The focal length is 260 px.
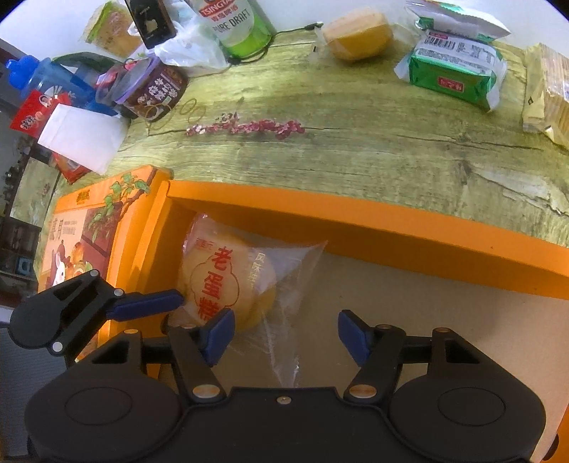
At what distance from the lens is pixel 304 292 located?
0.183 m

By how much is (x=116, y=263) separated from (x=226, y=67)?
0.972 feet

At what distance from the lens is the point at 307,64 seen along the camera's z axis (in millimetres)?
249

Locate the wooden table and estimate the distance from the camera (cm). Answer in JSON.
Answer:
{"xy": [356, 150], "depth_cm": 20.1}

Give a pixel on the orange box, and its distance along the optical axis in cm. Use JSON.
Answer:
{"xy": [356, 228], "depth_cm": 13.7}

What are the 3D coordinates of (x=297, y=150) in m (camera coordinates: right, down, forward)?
(0.010, -0.088, 0.224)

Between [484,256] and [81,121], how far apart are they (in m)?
0.545

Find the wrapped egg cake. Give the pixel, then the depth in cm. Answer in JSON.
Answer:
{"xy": [228, 281], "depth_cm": 16.4}

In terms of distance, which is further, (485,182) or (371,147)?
(371,147)

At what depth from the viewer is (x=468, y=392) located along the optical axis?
48 millimetres

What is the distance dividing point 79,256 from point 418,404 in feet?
1.370

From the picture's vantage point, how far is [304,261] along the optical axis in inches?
6.35

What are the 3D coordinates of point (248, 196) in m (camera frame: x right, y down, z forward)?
(-0.024, -0.035, 0.166)

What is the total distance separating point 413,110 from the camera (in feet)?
0.612

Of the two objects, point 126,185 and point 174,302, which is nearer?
point 174,302

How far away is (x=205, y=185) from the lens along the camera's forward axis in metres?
0.187

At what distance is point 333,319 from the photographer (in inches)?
6.89

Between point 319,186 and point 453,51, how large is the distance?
17.9 cm

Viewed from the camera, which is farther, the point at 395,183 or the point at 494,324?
the point at 395,183

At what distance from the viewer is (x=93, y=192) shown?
0.323 m
